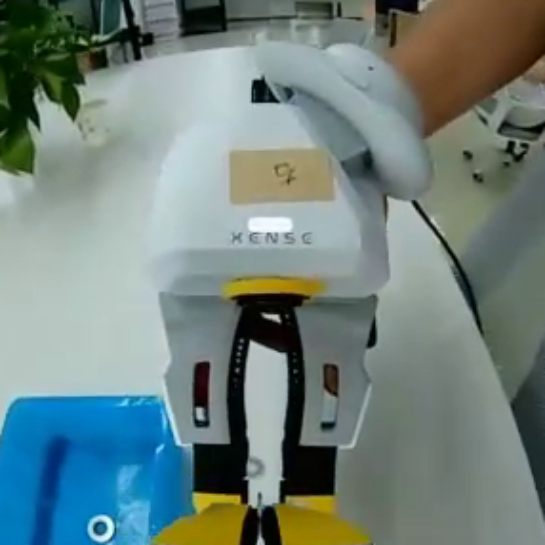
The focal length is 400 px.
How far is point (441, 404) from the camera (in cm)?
27.5
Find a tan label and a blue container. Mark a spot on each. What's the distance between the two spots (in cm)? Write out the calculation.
Tan label: at (290, 174), depth ≈ 9.1 cm
Blue container: at (79, 460), depth ≈ 26.2 cm
Offset across the image ≈ 19.4 cm
Depth offset = 26.2 - 9.1 = 17.1 cm
Straight-line distance = √(offset across the image² + depth offset²) = √(19.4² + 17.1²) = 25.9 cm
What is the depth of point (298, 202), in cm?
9.0
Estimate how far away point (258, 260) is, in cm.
9.3
